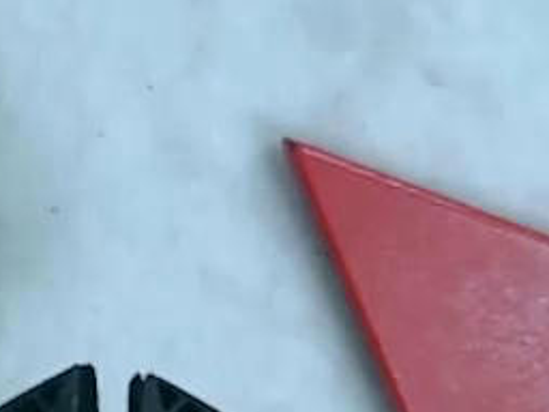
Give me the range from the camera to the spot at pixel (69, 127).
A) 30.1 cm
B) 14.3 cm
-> B
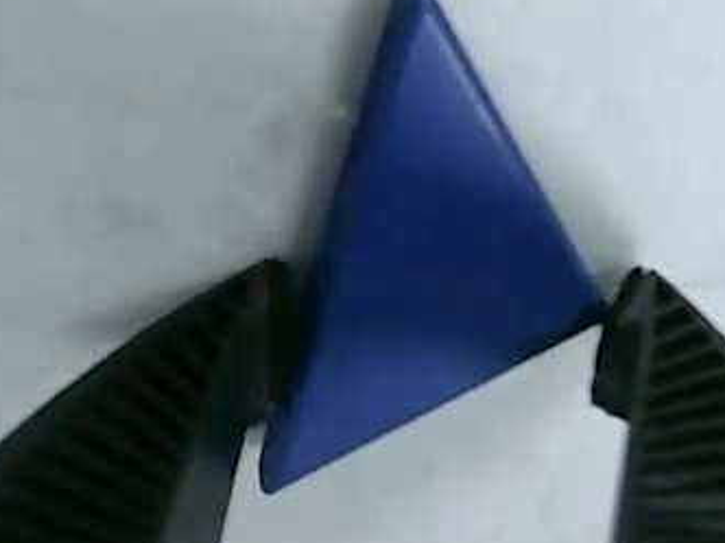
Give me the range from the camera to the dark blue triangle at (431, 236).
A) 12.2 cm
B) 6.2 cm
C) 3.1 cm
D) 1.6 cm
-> A
